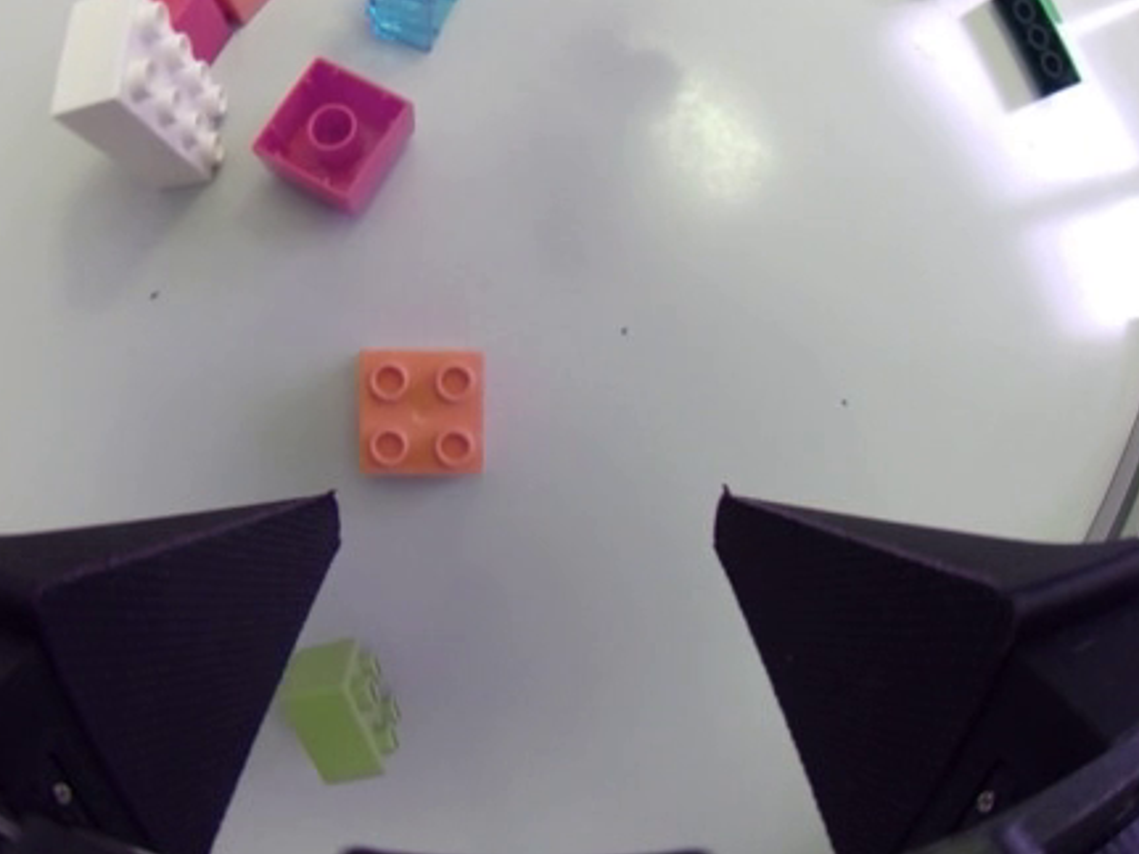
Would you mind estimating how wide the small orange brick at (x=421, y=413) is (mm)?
32mm
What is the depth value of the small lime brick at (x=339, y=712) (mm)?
128mm
